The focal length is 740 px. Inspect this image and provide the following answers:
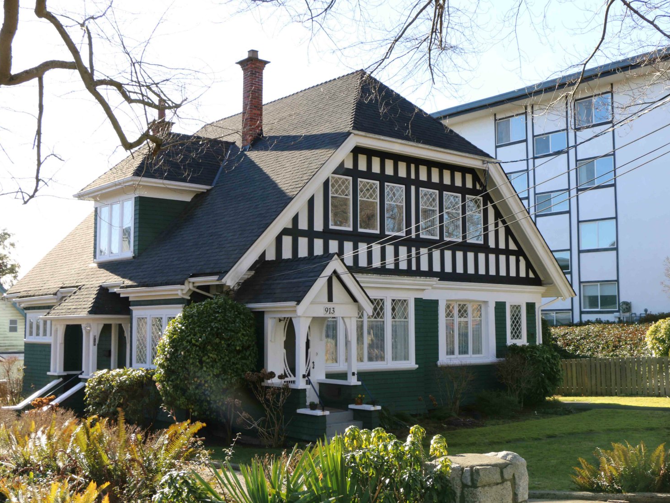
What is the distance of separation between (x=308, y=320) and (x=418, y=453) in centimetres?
714

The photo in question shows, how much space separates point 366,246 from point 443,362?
391 cm

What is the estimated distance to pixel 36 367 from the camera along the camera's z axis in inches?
909

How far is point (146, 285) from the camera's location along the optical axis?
673 inches

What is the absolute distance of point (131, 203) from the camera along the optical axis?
64.7 feet

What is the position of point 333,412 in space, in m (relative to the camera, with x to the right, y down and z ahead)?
(-0.04, 3.12, 14.31)

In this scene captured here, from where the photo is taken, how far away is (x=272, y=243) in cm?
1615

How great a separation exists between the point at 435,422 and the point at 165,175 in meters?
9.12

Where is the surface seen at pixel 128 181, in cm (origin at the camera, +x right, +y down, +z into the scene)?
(-534, -180, 1905)

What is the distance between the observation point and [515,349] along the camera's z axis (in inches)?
806

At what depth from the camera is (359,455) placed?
7.24 m

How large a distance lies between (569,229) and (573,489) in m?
28.9

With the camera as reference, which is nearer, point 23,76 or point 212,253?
point 23,76

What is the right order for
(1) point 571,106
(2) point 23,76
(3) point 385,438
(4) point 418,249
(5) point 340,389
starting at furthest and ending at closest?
(4) point 418,249 → (5) point 340,389 → (1) point 571,106 → (2) point 23,76 → (3) point 385,438

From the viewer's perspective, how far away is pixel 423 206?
63.2 feet

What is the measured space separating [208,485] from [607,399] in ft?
58.6

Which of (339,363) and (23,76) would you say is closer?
(23,76)

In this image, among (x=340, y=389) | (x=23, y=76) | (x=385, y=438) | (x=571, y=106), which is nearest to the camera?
(x=385, y=438)

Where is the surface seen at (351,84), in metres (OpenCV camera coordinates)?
(0.45, -4.60, 20.33)

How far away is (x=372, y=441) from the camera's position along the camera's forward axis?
7.48 metres

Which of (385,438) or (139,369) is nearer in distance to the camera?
(385,438)

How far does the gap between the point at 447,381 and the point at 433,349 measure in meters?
0.86

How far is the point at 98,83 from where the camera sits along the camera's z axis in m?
10.0
